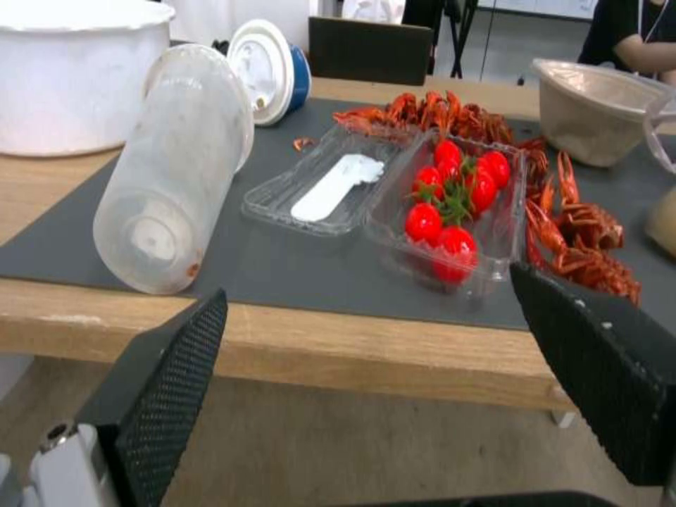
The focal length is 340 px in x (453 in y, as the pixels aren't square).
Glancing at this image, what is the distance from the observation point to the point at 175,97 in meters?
0.238

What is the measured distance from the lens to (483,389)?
200 millimetres

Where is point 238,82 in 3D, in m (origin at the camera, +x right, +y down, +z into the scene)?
(-0.083, -0.111, 0.289)

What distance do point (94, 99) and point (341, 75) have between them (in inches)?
17.85

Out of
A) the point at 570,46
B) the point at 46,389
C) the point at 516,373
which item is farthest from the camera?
the point at 570,46

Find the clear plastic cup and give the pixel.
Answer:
[176, 170]

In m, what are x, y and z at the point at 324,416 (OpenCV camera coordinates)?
(-0.038, 0.384, 1.107)

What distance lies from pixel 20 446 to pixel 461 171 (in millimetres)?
1310

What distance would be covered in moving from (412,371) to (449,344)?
2.8 cm

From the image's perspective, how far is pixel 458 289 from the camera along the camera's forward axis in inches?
8.90

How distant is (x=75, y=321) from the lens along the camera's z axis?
0.657 feet

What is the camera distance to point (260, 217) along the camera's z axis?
0.902 ft

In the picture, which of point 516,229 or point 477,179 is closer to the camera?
point 516,229

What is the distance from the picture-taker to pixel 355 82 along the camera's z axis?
0.668 metres

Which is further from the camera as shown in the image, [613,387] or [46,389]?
[46,389]

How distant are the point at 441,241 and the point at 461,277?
25mm

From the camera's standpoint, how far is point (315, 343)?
19.9cm

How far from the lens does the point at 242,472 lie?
962mm
